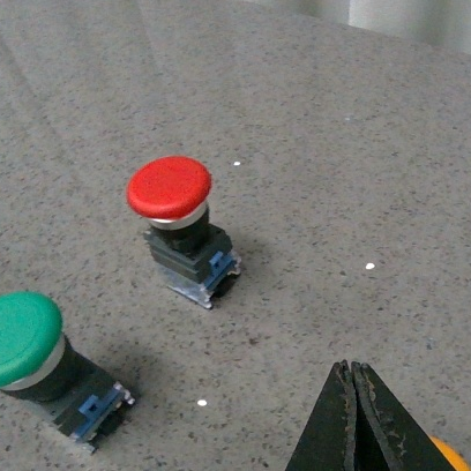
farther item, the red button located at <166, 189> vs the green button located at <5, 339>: the red button
